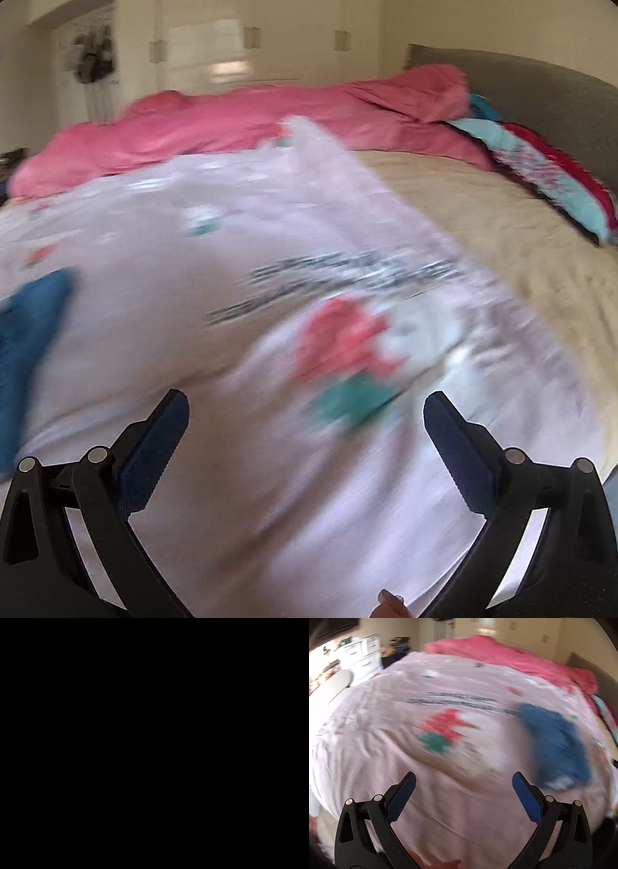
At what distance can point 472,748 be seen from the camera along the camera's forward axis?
18.5 centimetres

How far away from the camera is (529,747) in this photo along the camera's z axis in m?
0.201

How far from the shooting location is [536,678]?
517mm

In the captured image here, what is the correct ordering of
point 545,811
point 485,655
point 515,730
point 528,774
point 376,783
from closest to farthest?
point 545,811, point 376,783, point 528,774, point 515,730, point 485,655

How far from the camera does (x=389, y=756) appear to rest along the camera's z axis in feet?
0.497

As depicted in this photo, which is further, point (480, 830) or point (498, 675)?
point (498, 675)

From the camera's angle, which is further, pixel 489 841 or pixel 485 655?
pixel 485 655

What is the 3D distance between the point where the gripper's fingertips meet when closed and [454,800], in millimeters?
40

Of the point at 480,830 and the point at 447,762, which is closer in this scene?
the point at 480,830

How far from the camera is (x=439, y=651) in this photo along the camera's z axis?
64.4 cm

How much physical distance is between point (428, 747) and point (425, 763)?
0.092 ft

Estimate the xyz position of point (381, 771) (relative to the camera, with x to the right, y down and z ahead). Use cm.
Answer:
(-11.8, 4.3, 13.8)

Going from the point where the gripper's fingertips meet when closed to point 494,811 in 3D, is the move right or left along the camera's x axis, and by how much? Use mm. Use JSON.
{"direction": "right", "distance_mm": 40}

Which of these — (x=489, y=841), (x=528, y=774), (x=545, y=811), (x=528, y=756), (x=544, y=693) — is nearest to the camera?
(x=545, y=811)

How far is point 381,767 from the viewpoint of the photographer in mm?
141

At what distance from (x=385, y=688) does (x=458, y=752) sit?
0.311 metres

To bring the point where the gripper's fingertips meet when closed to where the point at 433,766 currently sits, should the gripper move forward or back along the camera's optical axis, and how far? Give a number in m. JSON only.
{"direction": "forward", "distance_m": 0.026}

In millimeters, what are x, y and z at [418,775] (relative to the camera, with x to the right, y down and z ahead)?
(-58, 44, 142)

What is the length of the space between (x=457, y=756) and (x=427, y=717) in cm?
10.7

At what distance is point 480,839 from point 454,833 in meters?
0.032

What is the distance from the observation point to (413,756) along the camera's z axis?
6.19 inches

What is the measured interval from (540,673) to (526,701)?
56.2 cm

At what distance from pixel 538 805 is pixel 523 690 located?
0.442 m

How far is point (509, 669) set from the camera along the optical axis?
504 millimetres

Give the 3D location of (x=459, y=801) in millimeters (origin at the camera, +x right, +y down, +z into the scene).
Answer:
(-5, 74, 134)

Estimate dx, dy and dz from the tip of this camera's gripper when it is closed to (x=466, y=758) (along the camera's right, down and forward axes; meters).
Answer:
(0.006, -0.010, 0.043)

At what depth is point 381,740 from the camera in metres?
0.170
